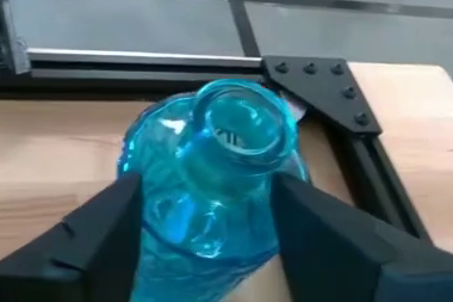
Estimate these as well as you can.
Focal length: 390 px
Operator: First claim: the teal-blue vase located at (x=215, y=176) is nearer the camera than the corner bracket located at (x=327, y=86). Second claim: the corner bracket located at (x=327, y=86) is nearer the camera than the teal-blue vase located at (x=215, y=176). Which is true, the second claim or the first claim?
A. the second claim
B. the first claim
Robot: B
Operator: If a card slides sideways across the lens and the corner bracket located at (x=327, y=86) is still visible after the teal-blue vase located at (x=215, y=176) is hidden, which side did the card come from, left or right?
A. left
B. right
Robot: A
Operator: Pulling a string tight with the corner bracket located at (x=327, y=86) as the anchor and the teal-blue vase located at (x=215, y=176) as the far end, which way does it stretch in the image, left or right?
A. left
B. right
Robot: A
